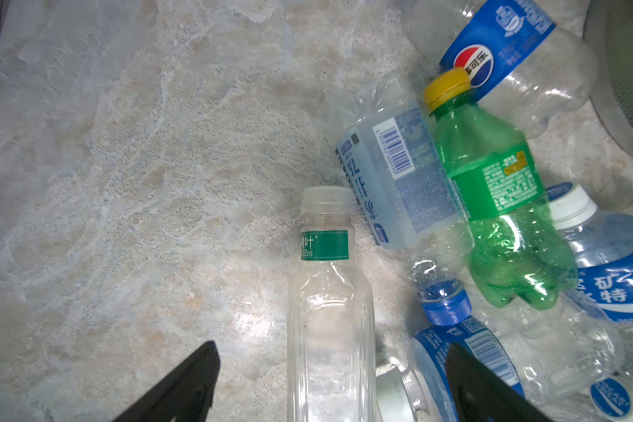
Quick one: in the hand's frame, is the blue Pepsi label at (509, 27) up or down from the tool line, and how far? It's 0.120 m up in the gripper's frame.
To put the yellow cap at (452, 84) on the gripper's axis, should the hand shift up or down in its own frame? Shift up.
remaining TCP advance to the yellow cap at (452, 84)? 0.117 m forward.
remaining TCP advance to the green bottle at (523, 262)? 0.060 m forward.
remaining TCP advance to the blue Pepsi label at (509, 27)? 0.118 m forward.
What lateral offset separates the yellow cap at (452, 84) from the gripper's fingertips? Close to 0.083 m right.
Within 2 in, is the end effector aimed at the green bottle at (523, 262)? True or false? False
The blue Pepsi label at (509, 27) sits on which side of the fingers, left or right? Going by the photo, right.
